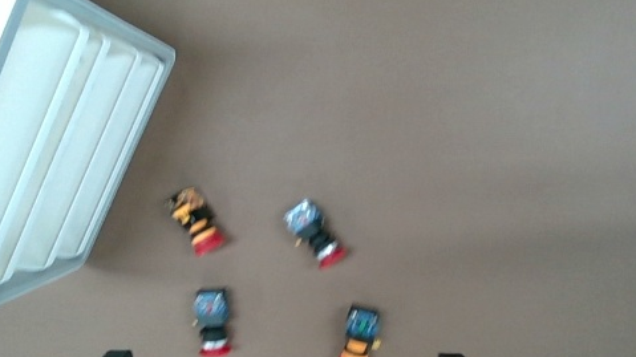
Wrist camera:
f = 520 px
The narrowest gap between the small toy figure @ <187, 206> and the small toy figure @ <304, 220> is 0.076 meters.
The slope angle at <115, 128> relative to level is 86 degrees.
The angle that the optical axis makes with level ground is 85 degrees.
